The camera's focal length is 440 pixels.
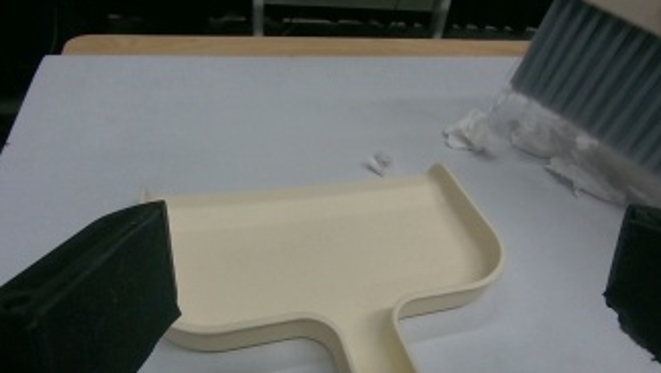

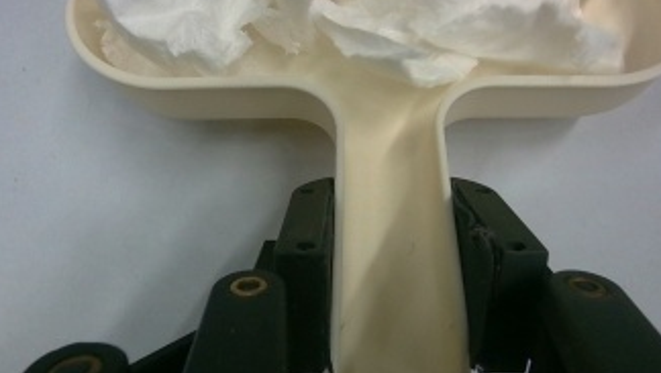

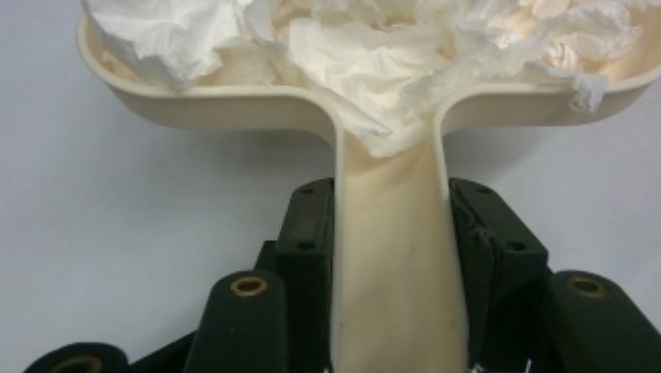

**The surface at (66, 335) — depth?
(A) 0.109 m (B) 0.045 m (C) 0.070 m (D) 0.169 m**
(D) 0.169 m

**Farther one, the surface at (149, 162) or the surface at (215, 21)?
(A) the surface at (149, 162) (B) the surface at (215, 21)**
(A) the surface at (149, 162)

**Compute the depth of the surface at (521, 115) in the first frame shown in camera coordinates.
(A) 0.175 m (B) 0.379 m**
(B) 0.379 m

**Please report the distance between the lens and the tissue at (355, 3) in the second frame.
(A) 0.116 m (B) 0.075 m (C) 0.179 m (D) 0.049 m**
(A) 0.116 m

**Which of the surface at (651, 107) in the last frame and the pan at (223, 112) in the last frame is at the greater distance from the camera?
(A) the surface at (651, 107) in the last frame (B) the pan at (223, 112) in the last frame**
(A) the surface at (651, 107) in the last frame

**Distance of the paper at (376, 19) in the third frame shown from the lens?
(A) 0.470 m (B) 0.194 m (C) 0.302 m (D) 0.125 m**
(D) 0.125 m

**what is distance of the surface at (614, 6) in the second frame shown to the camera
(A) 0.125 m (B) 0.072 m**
(A) 0.125 m

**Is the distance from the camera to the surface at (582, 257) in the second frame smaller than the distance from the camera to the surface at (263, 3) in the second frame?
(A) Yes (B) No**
(B) No

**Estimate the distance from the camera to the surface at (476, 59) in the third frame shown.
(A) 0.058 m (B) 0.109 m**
(B) 0.109 m

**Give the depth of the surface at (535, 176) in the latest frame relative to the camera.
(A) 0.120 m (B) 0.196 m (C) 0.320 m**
(B) 0.196 m

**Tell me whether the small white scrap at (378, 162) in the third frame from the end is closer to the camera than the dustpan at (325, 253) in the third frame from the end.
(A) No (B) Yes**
(A) No

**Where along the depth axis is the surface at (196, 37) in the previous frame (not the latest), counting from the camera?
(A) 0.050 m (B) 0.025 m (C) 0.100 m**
(C) 0.100 m

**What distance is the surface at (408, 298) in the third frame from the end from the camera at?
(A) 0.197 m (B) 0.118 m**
(A) 0.197 m

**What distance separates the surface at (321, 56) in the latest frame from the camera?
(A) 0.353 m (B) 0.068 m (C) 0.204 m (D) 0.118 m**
(D) 0.118 m

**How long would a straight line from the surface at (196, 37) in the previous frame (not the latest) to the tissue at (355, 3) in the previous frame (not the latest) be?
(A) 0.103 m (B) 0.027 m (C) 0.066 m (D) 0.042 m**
(D) 0.042 m

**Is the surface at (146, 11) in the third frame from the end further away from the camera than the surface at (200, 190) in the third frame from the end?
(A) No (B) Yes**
(B) Yes

